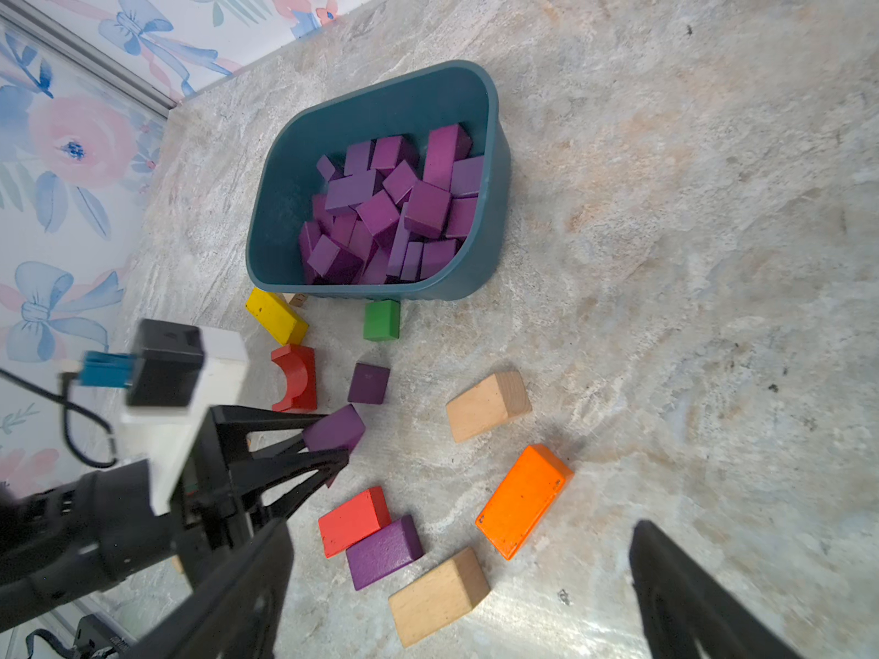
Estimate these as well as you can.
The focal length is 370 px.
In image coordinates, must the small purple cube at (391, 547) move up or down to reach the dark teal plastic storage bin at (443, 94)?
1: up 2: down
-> 1
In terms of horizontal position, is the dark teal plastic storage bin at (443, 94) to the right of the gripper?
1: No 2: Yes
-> 1
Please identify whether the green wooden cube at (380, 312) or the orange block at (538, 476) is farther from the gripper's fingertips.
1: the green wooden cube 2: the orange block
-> 1
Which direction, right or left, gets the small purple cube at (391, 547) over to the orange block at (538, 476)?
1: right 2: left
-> 1
